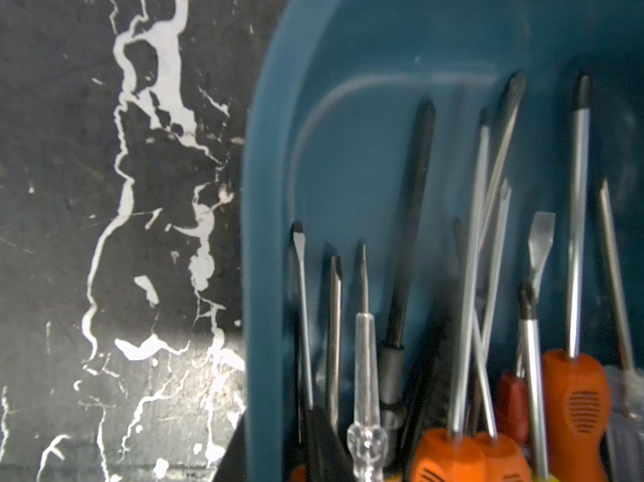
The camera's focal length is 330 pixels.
Measured from the fingertips, the screwdriver at [577, 392] is 9.7 cm away.
